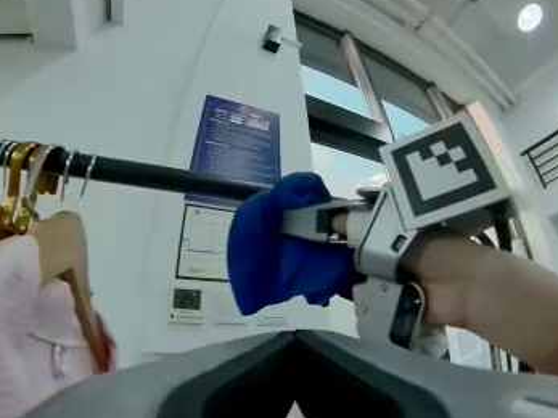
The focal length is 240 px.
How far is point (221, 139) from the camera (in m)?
0.771
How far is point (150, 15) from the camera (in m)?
0.894
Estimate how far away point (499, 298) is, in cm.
11.8
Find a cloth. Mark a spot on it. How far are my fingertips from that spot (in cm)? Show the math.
Where the fingertips would meet: at (312, 328), depth ≈ 11.0 cm
Cloth: at (282, 248), depth ≈ 23.1 cm
Forward = object depth − fingertip depth = 23.1 − 11.0 = 12.1 cm
Right of the fingertips ≈ -2.1 cm
Down from the fingertips ≈ -2.3 cm
Straight-line distance = √(forward² + right² + down²) = √(12.1² + (-2.1)² + (-2.3)²) = 12.5 cm
